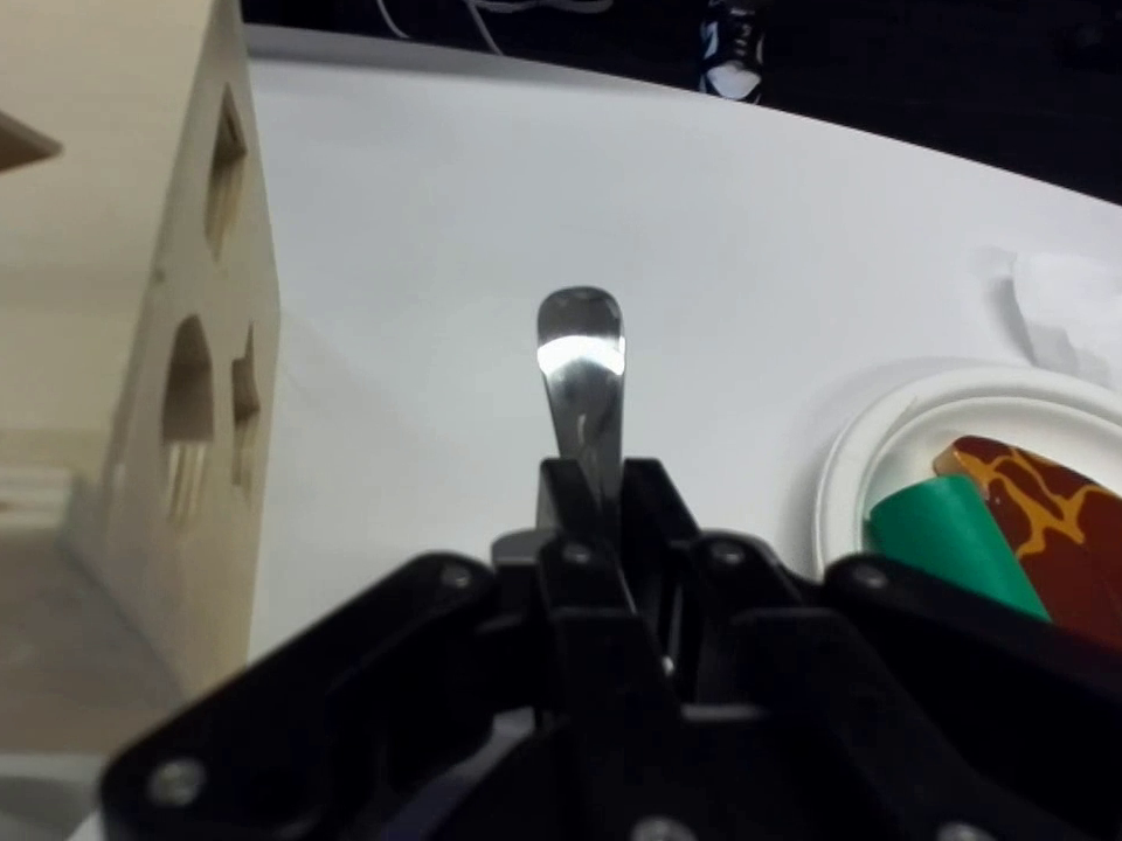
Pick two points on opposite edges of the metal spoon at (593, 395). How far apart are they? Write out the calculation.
Actual size ≈ 1.6 cm
Endpoints: (547, 395), (622, 395)
Size in pixels = 622 - 547 = 75 px
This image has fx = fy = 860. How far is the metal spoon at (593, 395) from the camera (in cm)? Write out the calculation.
Depth = focal length * actual size / size in pixels = 860 * 1.6 / 75 = 18.3 cm
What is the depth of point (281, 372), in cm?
27.1
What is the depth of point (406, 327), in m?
0.283
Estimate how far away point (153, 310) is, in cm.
12.5
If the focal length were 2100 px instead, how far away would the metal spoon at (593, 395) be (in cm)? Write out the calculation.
Depth = focal length * actual size / size in pixels = 2100 * 1.6 / 75 = 44.8 cm
